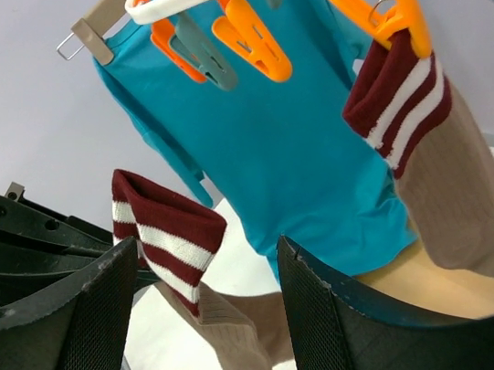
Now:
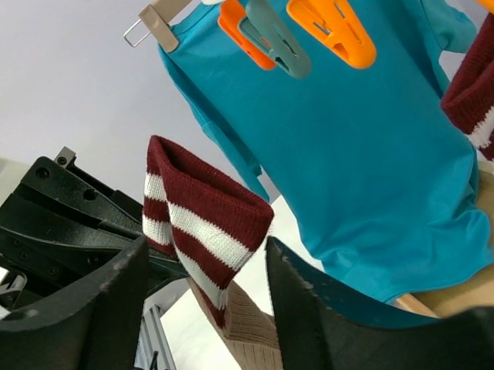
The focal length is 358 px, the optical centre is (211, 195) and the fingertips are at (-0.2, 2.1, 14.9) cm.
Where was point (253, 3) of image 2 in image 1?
[181, 23]
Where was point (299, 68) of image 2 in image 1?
[227, 82]
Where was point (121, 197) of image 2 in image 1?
[75, 221]
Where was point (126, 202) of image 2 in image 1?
[83, 225]
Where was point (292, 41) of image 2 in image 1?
[219, 58]
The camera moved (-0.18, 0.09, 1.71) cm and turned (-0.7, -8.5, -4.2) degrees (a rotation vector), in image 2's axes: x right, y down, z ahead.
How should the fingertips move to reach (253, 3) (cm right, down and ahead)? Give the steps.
In image 1: (181, 23)
Lens distortion: small
Corrected for the turn = (181, 23) rotated by (0.7, 8.5, 4.2) degrees = (247, 18)
Parallax in y = 18 - 3 = 15 px
Pixels from centre = 18 - 195 = -177 px
Depth = (focal length * move down - pixels from centre * move ahead) / parallax = (358 * 0.09 - (-177) * 1.71) / 15 = (32.22 - (-302.67)) / 15 = 334.89 / 15 = 22.3 cm
Right of the camera ≈ 2.7 cm
Down from the camera ≈ -12.1 cm
Offset = (right, down, depth) - fingertips = (2.7, -12.1, 22.3) - (-0.2, 2.1, 14.9) = (2.9, -14.2, 7.4) cm
Is that point where the fingertips would close? no
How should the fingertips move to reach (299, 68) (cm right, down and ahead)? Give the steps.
In image 1: (227, 82)
Lens distortion: small
Corrected for the turn = (227, 82) rotated by (0.7, 8.5, 4.2) degrees = (290, 78)
Parallax in y = 78 - 68 = 10 px
Pixels from centre = 78 - 195 = -117 px
Depth = (focal length * move down - pixels from centre * move ahead) / parallax = (358 * 0.09 - (-117) * 1.71) / 10 = (32.22 - (-200.07)) / 10 = 232.29 / 10 = 23.2 cm
Right of the camera = (x - centre x) * depth / focal length = (299 - 211) * 23.2 / 358 = 5.7 cm
Down from the camera = (y - centre y) * depth / focal length = (68 - 195) * 23.2 / 358 = -8.2 cm
Offset = (right, down, depth) - fingertips = (5.7, -8.2, 23.2) - (-0.2, 2.1, 14.9) = (5.9, -10.3, 8.3) cm
Is that point where the fingertips would close? no
